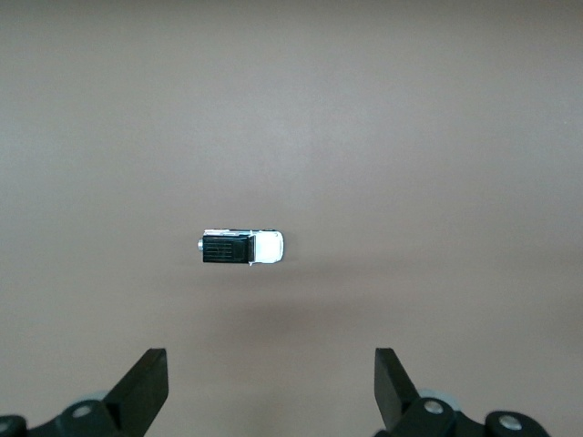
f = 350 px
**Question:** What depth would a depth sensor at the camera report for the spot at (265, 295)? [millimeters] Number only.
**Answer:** 588

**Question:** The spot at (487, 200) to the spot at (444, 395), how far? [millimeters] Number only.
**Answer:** 339

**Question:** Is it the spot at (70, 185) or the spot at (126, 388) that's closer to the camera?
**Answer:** spot at (126, 388)

